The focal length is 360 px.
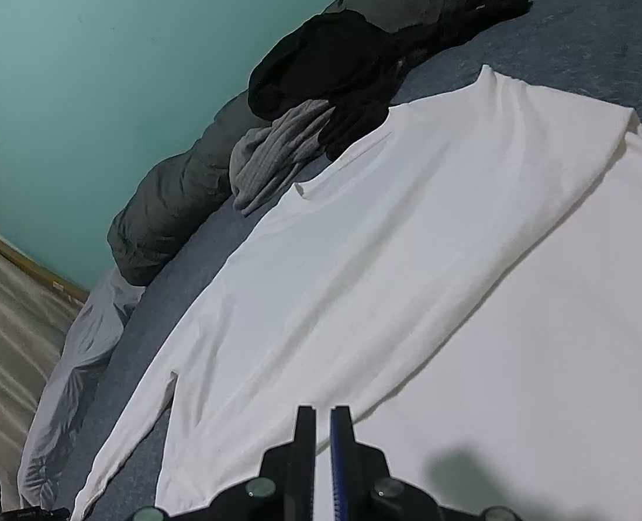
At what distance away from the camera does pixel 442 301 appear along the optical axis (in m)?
0.187

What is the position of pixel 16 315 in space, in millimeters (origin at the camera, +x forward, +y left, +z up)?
(1376, 1603, -194)

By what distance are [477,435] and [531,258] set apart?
0.094 metres

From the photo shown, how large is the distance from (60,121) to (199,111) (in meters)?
0.617

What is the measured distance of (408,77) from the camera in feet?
1.861

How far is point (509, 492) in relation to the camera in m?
0.101

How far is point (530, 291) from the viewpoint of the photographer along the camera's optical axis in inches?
6.08

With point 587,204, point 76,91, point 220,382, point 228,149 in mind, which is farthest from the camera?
point 76,91

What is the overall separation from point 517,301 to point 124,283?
1.319 m

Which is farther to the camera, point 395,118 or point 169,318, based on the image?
point 169,318

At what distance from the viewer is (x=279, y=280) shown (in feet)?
1.208

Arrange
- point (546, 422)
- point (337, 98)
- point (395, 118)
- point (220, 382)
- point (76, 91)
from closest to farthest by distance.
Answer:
1. point (546, 422)
2. point (220, 382)
3. point (395, 118)
4. point (337, 98)
5. point (76, 91)

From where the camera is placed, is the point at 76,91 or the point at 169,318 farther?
the point at 76,91

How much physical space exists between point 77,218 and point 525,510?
1796 mm

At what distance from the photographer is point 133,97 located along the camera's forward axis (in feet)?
3.440

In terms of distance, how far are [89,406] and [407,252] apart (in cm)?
104.1

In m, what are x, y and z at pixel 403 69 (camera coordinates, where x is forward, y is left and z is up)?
(0.581, -0.147, 0.356)

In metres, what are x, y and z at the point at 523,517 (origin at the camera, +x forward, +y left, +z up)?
(0.090, -0.075, -0.089)

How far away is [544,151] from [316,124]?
45.9 centimetres

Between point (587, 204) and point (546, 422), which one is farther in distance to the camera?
point (587, 204)

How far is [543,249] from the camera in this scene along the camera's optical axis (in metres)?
0.162

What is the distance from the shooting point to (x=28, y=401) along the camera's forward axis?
4.044ft

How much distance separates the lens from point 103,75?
981 millimetres
